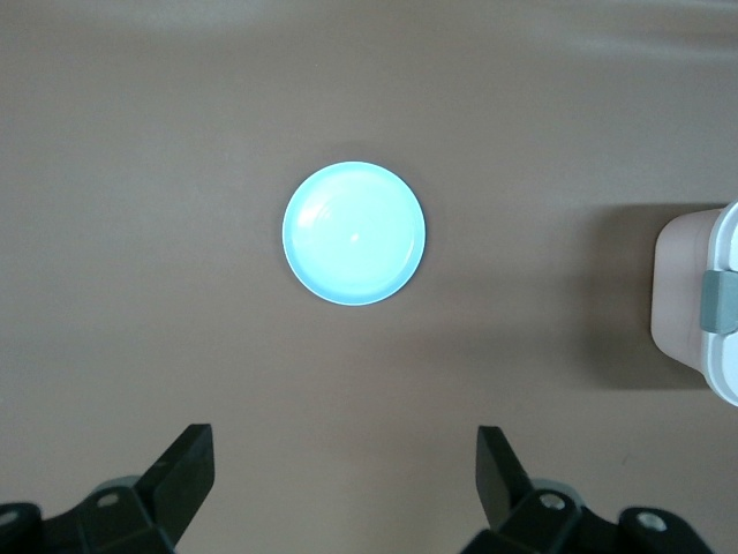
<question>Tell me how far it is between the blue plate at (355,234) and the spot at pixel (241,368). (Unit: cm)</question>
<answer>24.3</answer>
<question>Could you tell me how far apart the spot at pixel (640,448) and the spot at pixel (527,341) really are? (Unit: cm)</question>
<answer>23.1</answer>
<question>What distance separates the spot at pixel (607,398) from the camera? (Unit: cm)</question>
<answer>62.5</answer>
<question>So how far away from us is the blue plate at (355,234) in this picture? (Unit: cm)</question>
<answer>59.1</answer>
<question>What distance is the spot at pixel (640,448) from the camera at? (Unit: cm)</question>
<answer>63.3</answer>
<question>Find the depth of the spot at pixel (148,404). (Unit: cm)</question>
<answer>62.1</answer>
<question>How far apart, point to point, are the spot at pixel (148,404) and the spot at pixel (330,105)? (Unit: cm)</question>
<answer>47.9</answer>
